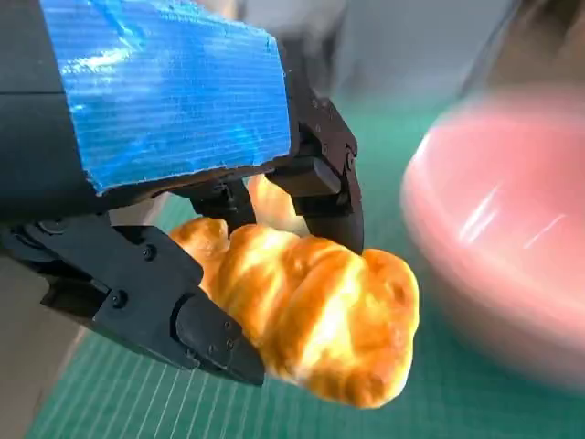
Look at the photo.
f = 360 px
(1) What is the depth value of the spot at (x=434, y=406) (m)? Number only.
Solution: 0.213
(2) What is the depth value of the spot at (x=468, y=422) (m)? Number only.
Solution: 0.206
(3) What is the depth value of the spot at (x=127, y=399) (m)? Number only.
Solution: 0.224
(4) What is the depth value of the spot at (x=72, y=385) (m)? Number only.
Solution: 0.232
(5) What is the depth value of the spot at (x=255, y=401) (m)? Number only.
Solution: 0.219
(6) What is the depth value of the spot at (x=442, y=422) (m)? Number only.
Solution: 0.206
